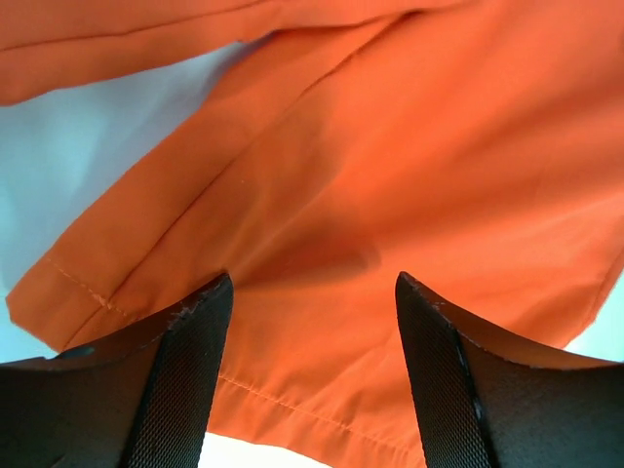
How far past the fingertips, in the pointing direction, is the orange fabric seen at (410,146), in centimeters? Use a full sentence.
The axial distance from the jaws to the orange fabric seen at (410,146) is 5.4 centimeters.

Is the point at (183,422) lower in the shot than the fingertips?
Yes.

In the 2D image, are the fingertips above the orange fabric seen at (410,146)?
No.

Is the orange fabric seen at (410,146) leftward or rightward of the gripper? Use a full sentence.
To bring the tool in line with the orange fabric seen at (410,146), nudge it right.

